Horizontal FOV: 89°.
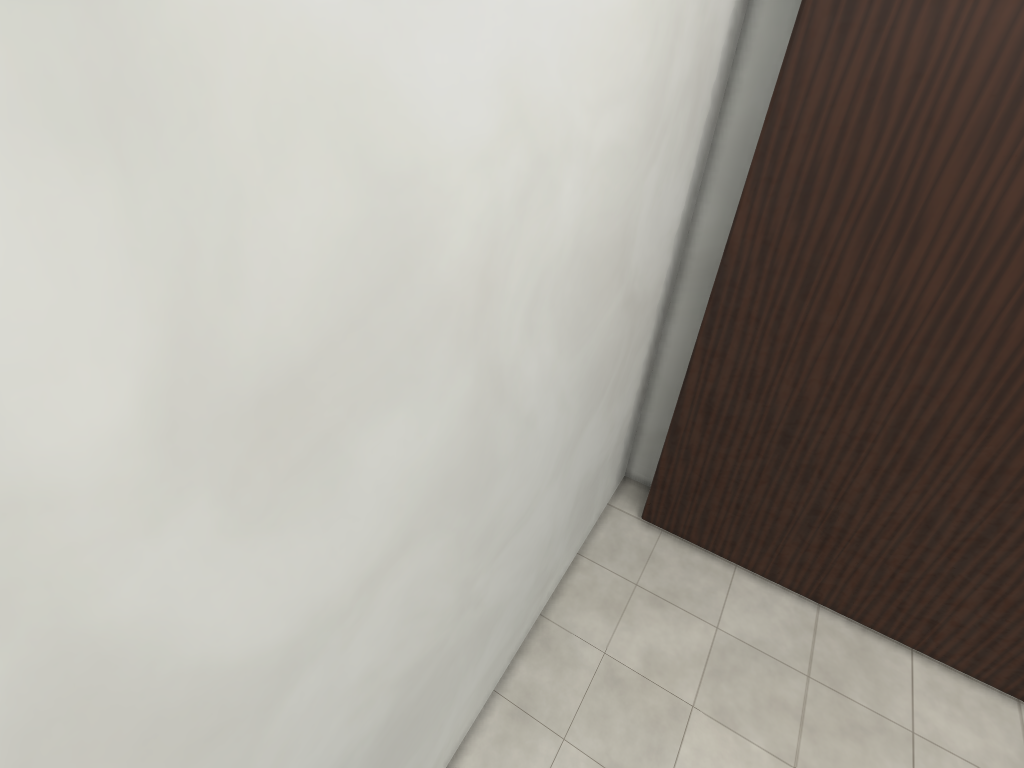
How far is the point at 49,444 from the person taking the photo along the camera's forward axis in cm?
32.0

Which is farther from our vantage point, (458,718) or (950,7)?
(458,718)

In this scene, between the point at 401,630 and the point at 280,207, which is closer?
the point at 280,207

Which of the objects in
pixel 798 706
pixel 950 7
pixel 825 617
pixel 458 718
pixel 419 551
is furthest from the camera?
pixel 825 617

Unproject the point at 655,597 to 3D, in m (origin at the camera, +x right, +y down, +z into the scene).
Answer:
(0.529, 0.788, 1.913)

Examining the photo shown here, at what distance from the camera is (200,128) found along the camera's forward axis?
330 millimetres

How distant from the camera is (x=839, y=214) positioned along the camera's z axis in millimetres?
1289

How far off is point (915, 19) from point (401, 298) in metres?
1.25

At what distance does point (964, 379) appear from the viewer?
1.32 meters

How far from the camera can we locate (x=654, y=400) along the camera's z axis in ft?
6.89

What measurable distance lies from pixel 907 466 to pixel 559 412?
43.16 inches

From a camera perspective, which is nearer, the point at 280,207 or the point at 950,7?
the point at 280,207

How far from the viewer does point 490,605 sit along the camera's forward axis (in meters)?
1.27

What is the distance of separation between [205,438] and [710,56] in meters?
1.35

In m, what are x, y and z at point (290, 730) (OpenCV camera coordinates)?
(-0.291, 0.455, 0.680)

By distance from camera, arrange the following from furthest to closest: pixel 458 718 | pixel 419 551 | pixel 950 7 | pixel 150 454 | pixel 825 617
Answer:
pixel 825 617 → pixel 458 718 → pixel 950 7 → pixel 419 551 → pixel 150 454

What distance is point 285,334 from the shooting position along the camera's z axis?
44.5 centimetres

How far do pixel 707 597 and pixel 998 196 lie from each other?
147.8cm

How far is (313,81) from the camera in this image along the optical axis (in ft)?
1.26

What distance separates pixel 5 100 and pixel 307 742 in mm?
803

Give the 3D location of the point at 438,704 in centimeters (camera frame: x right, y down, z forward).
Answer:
(-16.9, 73.8, 119.3)

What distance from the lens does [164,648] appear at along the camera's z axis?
0.45 metres

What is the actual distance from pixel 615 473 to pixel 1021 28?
166.4 cm
